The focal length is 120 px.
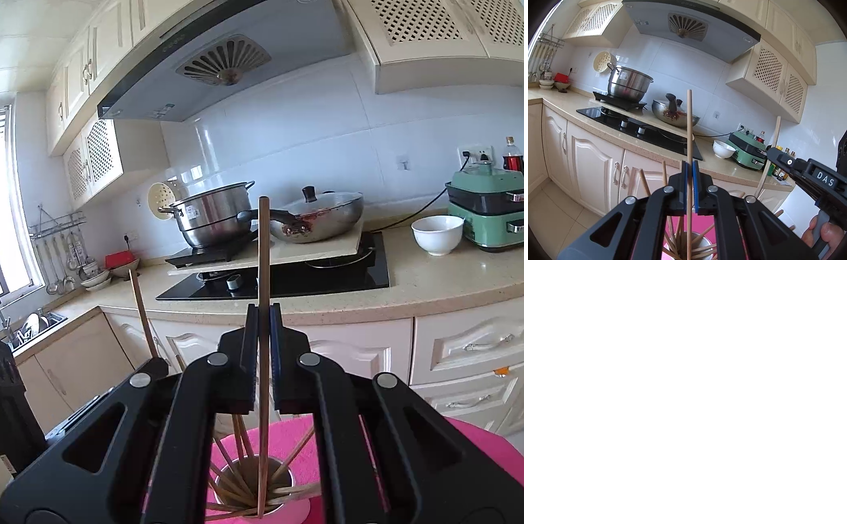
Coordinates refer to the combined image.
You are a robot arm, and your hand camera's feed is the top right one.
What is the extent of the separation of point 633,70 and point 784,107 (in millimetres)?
1103

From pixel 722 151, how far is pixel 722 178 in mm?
201

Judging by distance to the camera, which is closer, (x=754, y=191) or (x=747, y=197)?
(x=747, y=197)

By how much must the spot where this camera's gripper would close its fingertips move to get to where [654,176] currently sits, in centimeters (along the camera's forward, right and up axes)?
(38.5, -15.1, -15.4)

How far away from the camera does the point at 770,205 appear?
2.195 feet

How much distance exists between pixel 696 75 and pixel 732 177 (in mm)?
829

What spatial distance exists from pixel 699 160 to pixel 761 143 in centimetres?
45.7

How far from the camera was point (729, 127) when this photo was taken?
1.081m

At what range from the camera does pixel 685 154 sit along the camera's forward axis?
58.2cm

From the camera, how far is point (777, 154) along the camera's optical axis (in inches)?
4.88

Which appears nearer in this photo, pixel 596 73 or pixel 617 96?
pixel 617 96

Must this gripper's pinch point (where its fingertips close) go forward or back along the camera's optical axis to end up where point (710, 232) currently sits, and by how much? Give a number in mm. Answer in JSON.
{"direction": "forward", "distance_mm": 143}

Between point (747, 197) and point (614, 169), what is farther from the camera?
point (614, 169)

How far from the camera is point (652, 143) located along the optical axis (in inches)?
21.48

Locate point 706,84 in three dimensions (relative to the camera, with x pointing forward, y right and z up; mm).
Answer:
(980, 156, 415)

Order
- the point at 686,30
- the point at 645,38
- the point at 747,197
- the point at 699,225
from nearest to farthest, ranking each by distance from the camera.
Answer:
1. the point at 747,197
2. the point at 699,225
3. the point at 686,30
4. the point at 645,38

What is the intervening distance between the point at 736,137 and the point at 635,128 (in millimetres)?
663

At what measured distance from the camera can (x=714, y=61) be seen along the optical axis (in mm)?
930

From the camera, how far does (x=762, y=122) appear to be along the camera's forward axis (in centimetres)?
110.3

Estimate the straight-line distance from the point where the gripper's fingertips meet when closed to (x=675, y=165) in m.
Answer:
0.382

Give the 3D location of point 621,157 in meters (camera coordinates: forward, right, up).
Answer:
(0.479, -0.297, -0.101)

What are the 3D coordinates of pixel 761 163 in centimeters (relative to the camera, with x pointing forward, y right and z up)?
(68.9, 48.3, -19.4)

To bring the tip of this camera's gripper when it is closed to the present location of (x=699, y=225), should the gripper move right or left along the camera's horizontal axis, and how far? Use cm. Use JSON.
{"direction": "right", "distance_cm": 3.2}

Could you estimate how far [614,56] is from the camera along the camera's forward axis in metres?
0.836

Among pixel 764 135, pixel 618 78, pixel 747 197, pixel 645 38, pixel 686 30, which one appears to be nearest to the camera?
pixel 747 197

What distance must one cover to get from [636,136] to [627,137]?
0.055 metres

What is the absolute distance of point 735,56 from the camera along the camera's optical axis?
0.765 m
